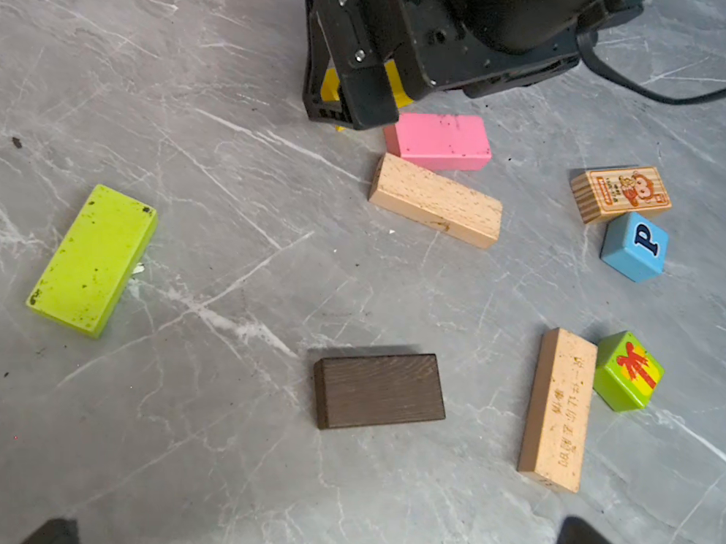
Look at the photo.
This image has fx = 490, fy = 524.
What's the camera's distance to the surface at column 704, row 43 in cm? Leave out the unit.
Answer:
44.4
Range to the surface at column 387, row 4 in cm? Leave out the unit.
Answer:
18.4
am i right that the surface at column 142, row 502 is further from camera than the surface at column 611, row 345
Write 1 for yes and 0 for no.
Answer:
0
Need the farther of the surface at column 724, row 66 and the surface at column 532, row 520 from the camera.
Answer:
surface at column 724, row 66
